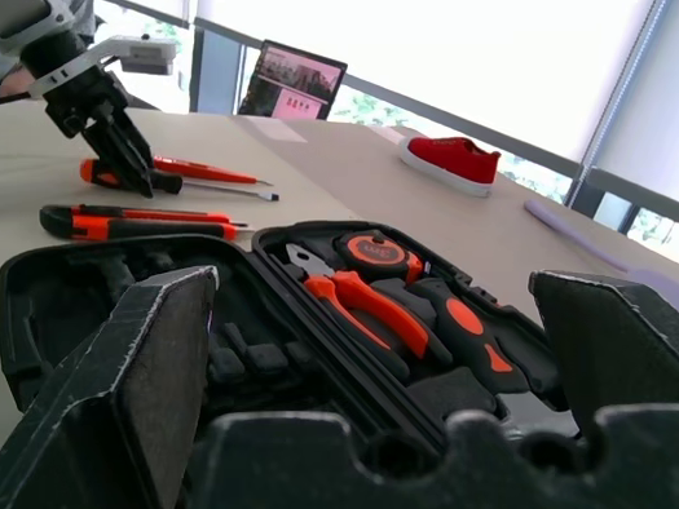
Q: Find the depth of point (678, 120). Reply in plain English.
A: Point (678, 120) sits about 31.1 in away.
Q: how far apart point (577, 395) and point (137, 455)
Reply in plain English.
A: It comes to 2.7 in.
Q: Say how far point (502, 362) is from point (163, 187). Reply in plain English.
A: They're about 12.8 in apart.
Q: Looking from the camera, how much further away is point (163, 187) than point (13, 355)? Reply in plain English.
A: It's 9.9 in farther away.
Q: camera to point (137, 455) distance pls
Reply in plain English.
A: I'd say 2.4 in.
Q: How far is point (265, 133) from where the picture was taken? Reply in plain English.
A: About 28.6 in from the camera.
